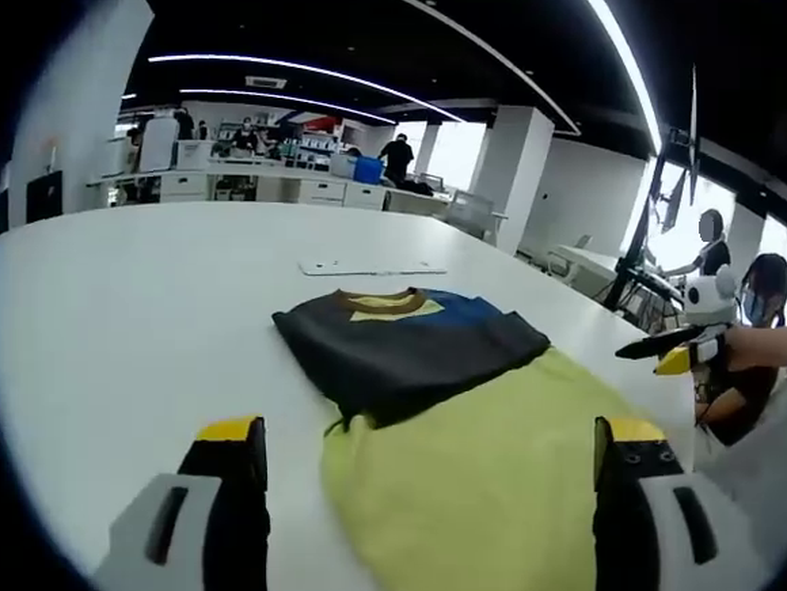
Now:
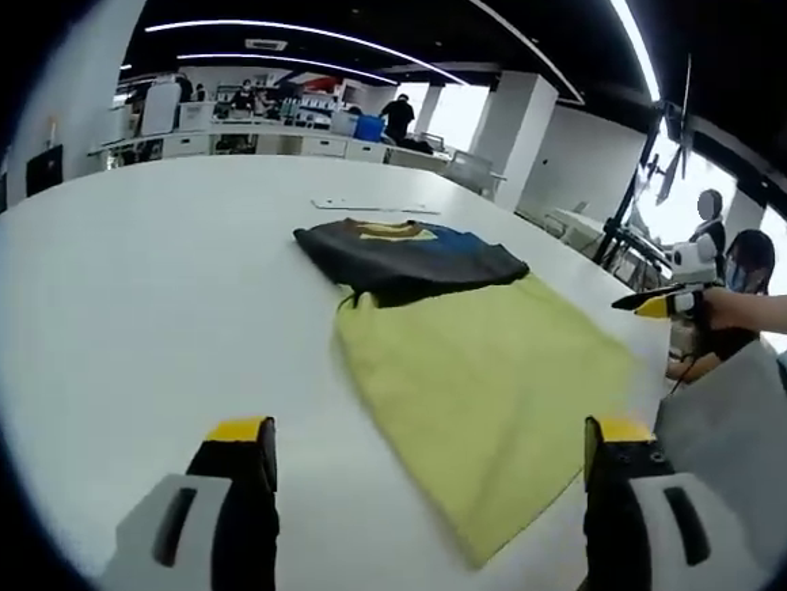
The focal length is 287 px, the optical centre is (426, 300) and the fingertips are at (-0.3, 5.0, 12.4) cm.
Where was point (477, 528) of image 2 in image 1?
out of view
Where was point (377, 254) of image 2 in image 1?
[373, 351]
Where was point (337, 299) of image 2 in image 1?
[324, 419]
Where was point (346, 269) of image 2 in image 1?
[335, 382]
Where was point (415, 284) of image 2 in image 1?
[419, 392]
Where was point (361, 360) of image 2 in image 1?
[357, 517]
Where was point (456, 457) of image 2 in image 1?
out of view
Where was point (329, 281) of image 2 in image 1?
[314, 389]
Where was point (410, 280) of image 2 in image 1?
[412, 387]
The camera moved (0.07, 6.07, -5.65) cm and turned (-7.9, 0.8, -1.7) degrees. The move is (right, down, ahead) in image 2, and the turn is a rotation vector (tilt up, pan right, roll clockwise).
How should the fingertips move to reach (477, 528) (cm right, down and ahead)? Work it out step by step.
Same point in image 1: out of view, so can't triangulate
Depth by eye ~ 12.2 cm
Right of the camera ~ 2.9 cm
Down from the camera ~ 12.9 cm
Offset = (right, down, depth) - fingertips = (2.9, 12.9, 12.2) - (-0.3, 5.0, 12.4) = (3.2, 7.9, -0.2) cm
Between the fingers? no
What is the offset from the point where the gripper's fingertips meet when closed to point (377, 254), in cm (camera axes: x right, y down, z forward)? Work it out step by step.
Same point in image 1: (373, 351)
Lens distortion: small
Without the rotation = (373, 351) rotated by (7.9, -0.8, 1.7) degrees = (369, 309)
Disparity in y = 309 - 254 = 55 px
Pixels from centre = 309 - 300 = 9 px
Depth = (focal length * move down - pixels from centre * move ahead) / disparity = (287 * 6.07 - 9 * (-5.65)) / 55 = (1742.09 - (-50.85)) / 55 = 1792.94 / 55 = 32.6 cm
Right of the camera ~ -5.7 cm
Down from the camera ~ -5.3 cm
Offset = (right, down, depth) - fingertips = (-5.7, -5.3, 32.6) - (-0.3, 5.0, 12.4) = (-5.4, -10.3, 20.2) cm
Between the fingers? no
